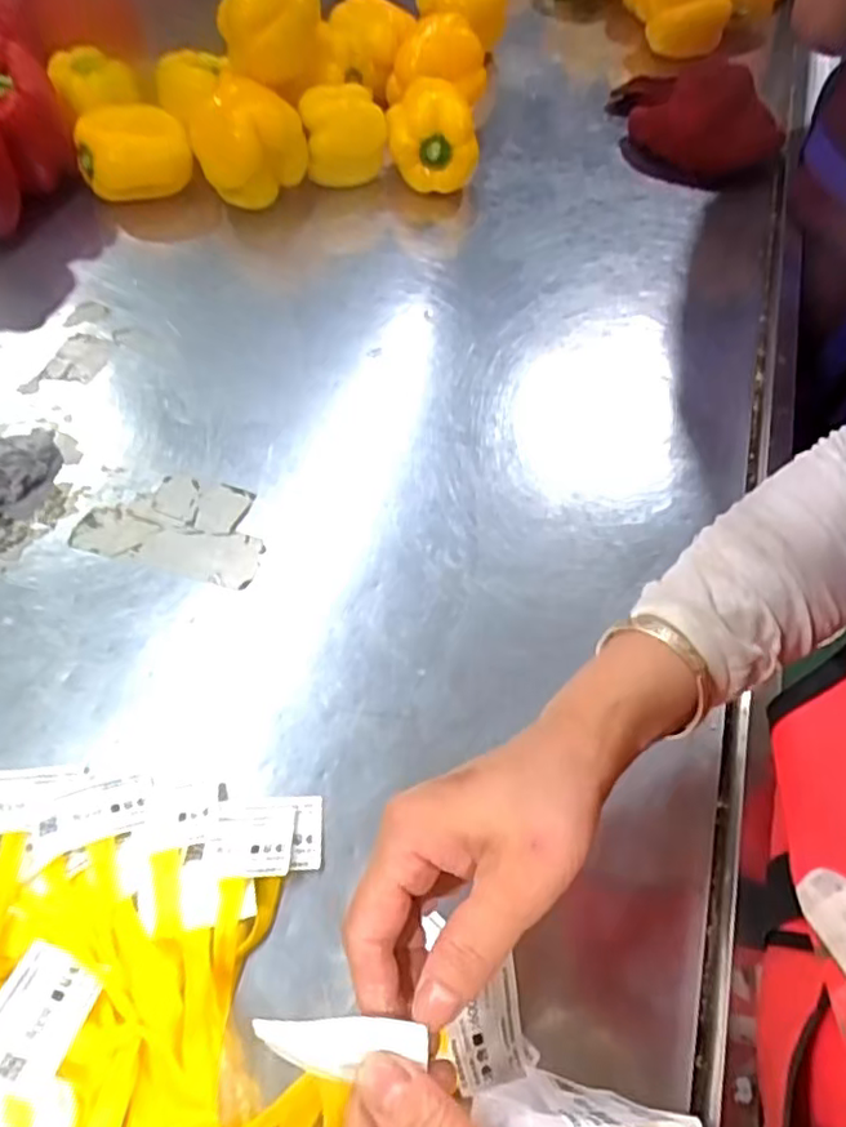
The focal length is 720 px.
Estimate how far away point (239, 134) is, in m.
0.61
